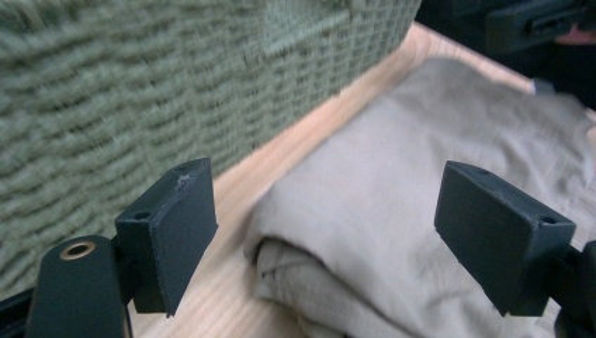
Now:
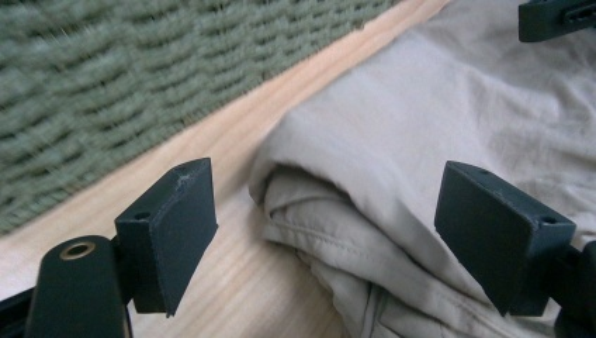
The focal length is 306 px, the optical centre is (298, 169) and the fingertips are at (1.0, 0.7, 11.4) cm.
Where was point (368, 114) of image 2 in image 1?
[344, 178]
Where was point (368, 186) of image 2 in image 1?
[340, 250]
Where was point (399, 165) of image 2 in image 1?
[371, 222]
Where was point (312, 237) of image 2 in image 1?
[297, 294]
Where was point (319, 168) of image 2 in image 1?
[300, 239]
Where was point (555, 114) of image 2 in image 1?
[503, 170]
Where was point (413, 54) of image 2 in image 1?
[382, 118]
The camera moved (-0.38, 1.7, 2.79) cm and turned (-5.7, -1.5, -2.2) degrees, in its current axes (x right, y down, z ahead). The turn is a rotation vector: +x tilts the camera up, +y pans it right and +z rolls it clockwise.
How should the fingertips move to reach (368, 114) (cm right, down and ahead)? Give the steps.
Same point in image 1: (344, 178)
Lens distortion: small
Corrected for the turn = (344, 178) rotated by (5.7, 1.5, 2.2) degrees = (353, 149)
Disparity in y = 149 − 114 = 35 px
Pixels from centre = 149 − 169 = -20 px
Depth = (focal length × move down − pixels from centre × move ahead) / disparity = (306 × 1.7 − (-20) × 2.79) / 35 = (520.2 − (-55.8)) / 35 = 576 / 35 = 16.5 cm
Right of the camera = (x − centre x) × depth / focal length = (368 − 298) × 16.5 / 306 = 3.8 cm
Down from the camera = (y − centre y) × depth / focal length = (114 − 169) × 16.5 / 306 = -3.0 cm
From the fingertips = (right, down, depth) − fingertips = (3.8, -3.0, 16.5) − (1.0, 0.7, 11.4) = (2.8, -3.7, 5.1) cm
Between the fingers? no
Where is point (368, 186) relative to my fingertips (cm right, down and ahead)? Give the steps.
Same point in image 1: (340, 250)
Lens distortion: small
Corrected for the turn = (340, 250) rotated by (5.7, 1.5, 2.2) degrees = (345, 220)
Disparity in y = 220 − 186 = 34 px
Pixels from centre = 220 − 169 = 51 px
Depth = (focal length × move down − pixels from centre × move ahead) / disparity = (306 × 1.7 − 51 × 2.79) / 34 = (520.2 − 142.29) / 34 = 377.91 / 34 = 11.1 cm
Right of the camera = (x − centre x) × depth / focal length = (368 − 298) × 11.1 / 306 = 2.5 cm
Down from the camera = (y − centre y) × depth / focal length = (186 − 169) × 11.1 / 306 = 0.6 cm
From the fingertips = (right, down, depth) − fingertips = (2.5, 0.6, 11.1) − (1.0, 0.7, 11.4) = (1.5, -0.1, -0.3) cm
Between the fingers? yes
